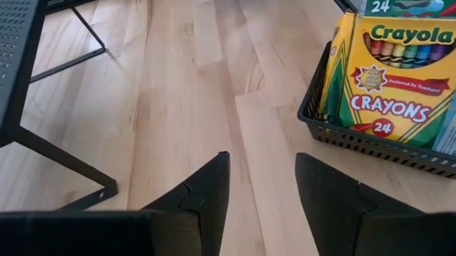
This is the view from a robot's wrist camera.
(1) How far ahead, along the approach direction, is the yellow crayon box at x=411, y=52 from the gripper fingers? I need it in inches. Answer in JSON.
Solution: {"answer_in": 3.2}
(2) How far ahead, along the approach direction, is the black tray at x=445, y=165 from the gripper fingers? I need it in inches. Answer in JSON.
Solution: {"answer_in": 2.8}
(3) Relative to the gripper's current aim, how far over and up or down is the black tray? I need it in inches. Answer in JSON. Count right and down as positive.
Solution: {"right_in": 5.9, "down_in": 1.6}
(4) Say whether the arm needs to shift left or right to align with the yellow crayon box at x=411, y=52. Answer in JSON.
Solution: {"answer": "right"}
